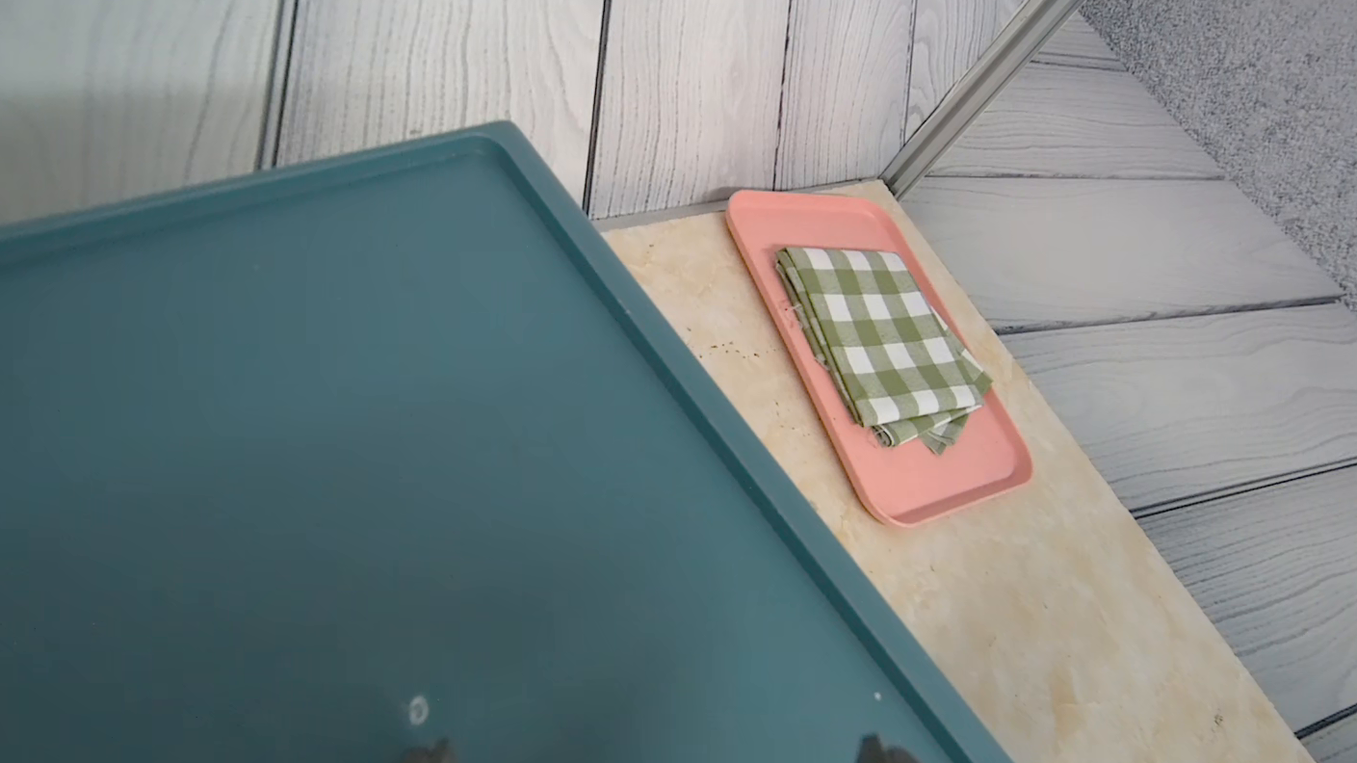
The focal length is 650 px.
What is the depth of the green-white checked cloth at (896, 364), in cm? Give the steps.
Real size ≈ 19.7 cm
Opposite edges: (809, 247), (953, 440)
Size in pixels = √((953 − 809)² + (440 − 247)²) = 241 px
Distance from the camera = focal length × real size ÷ size in pixels = 650 × 19.7 ÷ 241 = 53.1 cm
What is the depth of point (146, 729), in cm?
8.5
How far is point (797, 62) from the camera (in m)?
0.507
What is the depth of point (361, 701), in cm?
9.5
